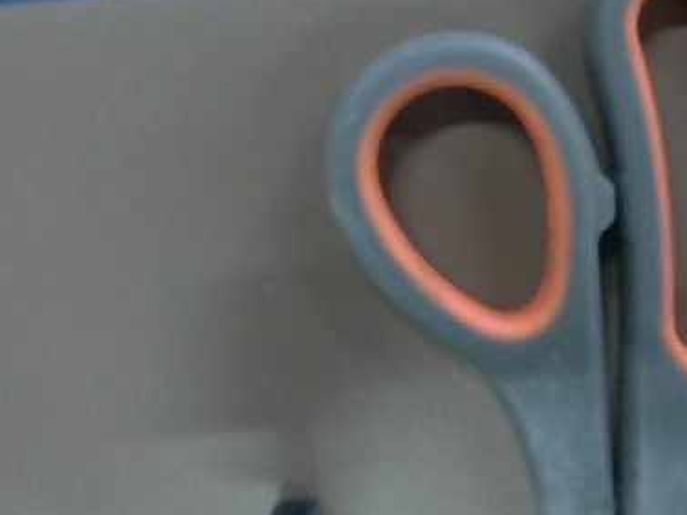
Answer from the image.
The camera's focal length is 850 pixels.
(1) If I'm looking through this camera, how far away is the scissors at column 612, row 338? Answer in a sentence.
Solution: Relative to the camera, the scissors at column 612, row 338 sit at a depth of 0.135m.
(2) Tell me the distance between the scissors at column 612, row 338 and point column 114, row 510. Answer in a sentence.
Solution: The 3D distance between the scissors at column 612, row 338 and point column 114, row 510 comes to 0.089m.
(3) Checking: how far is point column 583, row 6 from my camera right now? Tell me briefly.
Solution: The scene depth at point column 583, row 6 is 0.131m.
(4) Does point column 114, row 510 lie farther from the camera than point column 627, row 10?
Solution: yes
(5) Need depth of point column 196, row 367 from the camera. Answer in a sentence.
Solution: Seen from the camera, point column 196, row 367 lies at a depth of 0.147m.
(6) Looking at this photo, what's the depth of point column 158, row 338? Answer in a sentence.
Solution: Point column 158, row 338 has a depth from the camera of 0.146m.
